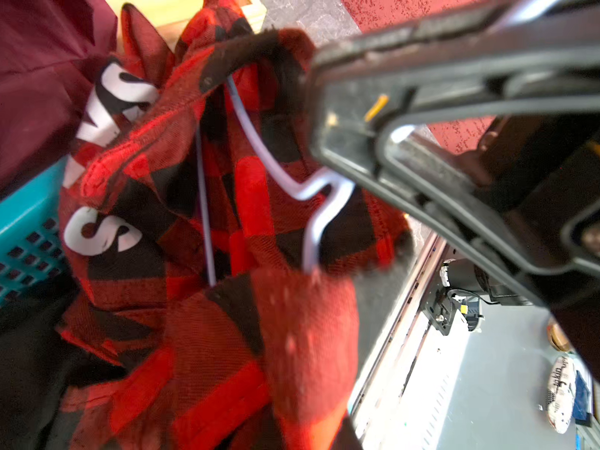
Estimate the real-world distance between point (16, 266) and point (64, 419). Report lengths in centimeters.
Answer:
8.9cm.
What's the distance to point (16, 266) from the camera position (centimeters)?
Answer:
15.9cm.
Quick one: depth of point (123, 235) (centimeters)?
Answer:
15.3cm.
Depth to point (543, 431), please. Report lengths in centimeters.
Answer:
48.4cm.
Camera distance of point (479, 337) (centimeters)?
Answer:
47.6cm.
Roughly how far is point (42, 397) from point (123, 235) in the actual scene (centimeters)?
Answer:
8.5cm.
Estimate the distance between the camera and point (42, 397). Report lengths in centimeters.
Answer:
13.6cm.
What distance is there between point (543, 431) and point (479, 337) (centimeters)?
Answer:
22.3cm.
